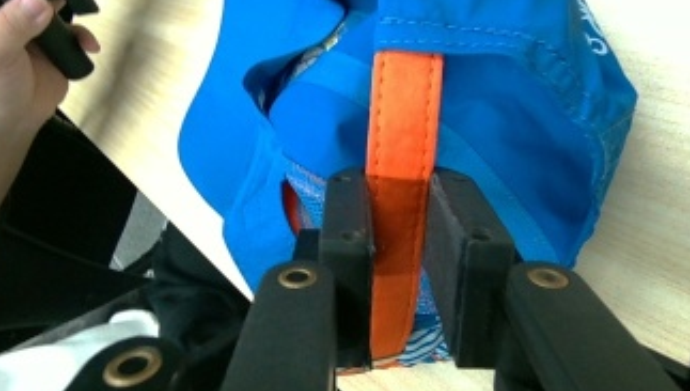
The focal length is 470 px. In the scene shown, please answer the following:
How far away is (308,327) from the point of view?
0.203 feet

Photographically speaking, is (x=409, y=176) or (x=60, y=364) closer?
(x=409, y=176)

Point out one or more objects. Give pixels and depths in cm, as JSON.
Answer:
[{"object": "orange strap", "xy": [402, 120], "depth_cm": 10.8}]

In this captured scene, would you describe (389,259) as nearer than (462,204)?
No

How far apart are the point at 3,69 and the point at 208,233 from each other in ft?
0.597

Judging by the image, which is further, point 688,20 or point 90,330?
point 90,330

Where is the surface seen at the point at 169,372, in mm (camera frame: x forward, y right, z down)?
(57, -21, 21)

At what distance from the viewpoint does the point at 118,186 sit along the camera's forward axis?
1.214 meters

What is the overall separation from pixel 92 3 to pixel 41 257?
281mm

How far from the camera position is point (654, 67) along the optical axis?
13.2cm

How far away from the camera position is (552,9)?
0.328 ft

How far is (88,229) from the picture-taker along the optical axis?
1207 millimetres

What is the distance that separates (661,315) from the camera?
0.124m

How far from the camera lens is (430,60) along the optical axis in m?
0.105

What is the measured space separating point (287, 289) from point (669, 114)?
4.81 inches

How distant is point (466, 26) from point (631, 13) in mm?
71

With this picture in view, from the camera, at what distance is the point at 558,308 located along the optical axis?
63mm

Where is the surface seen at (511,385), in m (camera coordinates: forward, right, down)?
(0.072, 0.026, 0.029)
